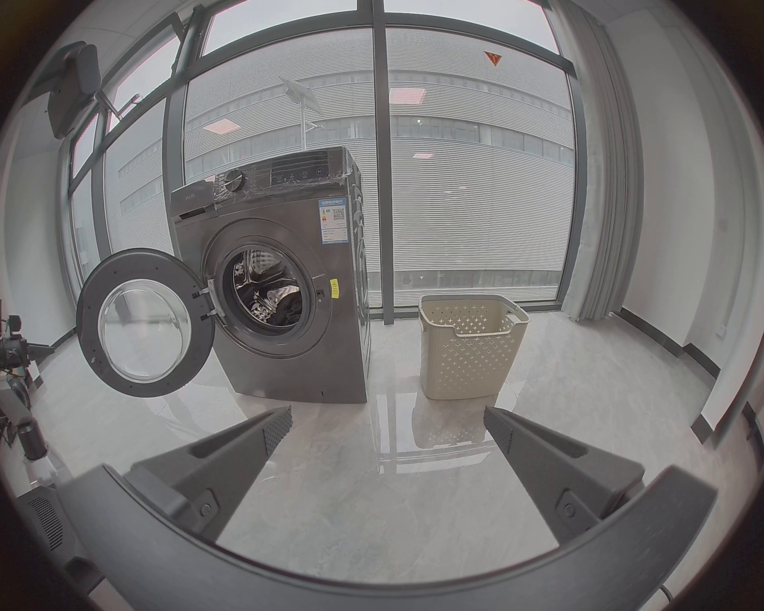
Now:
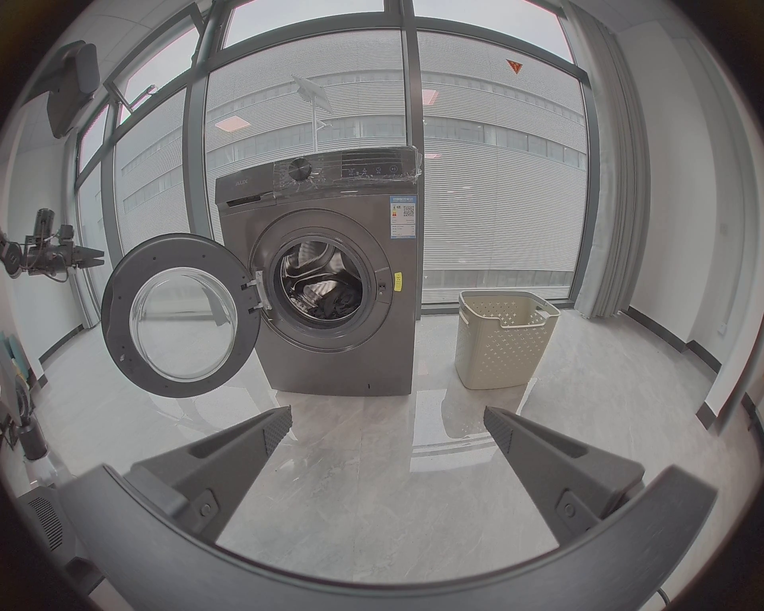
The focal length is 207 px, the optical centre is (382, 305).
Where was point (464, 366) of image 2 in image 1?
[425, 374]
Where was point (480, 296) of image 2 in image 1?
[443, 300]
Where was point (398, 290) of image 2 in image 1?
[335, 297]
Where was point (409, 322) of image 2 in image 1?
[352, 329]
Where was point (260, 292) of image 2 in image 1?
[214, 300]
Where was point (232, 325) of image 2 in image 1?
[182, 332]
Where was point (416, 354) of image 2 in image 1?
[382, 360]
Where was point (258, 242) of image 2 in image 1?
[207, 251]
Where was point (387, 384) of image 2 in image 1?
[343, 392]
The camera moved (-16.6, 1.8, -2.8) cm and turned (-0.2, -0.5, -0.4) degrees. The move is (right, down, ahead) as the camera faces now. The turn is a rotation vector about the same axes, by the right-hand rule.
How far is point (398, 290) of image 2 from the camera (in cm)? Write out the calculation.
Match in image 1: (335, 297)
Lens distortion: small
Corrected for the turn = (335, 297) rotated by (0.2, 0.5, 0.4) degrees = (337, 296)
Parallax in x = 337 - 398 = -61 px
Pixels from centre = 337 - 382 = -45 px
Depth = (focal length * move right - pixels from centre * move ahead) / parallax = (207 * (-16.6) - (-45) * (-2.8)) / (-61) = (-3436.2 - 126) / (-61) = -3562.2 / (-61) = 58.4 cm
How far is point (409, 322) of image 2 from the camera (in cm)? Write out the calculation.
Match in image 1: (352, 329)
Lens distortion: small
Corrected for the turn = (352, 329) rotated by (0.2, 0.5, 0.4) degrees = (354, 328)
Parallax in x = 354 - 409 = -55 px
Pixels from centre = 354 - 382 = -28 px
Depth = (focal length * move right - pixels from centre * move ahead) / parallax = (207 * (-16.6) - (-28) * (-2.8)) / (-55) = (-3436.2 - 78.4) / (-55) = -3514.6 / (-55) = 63.9 cm
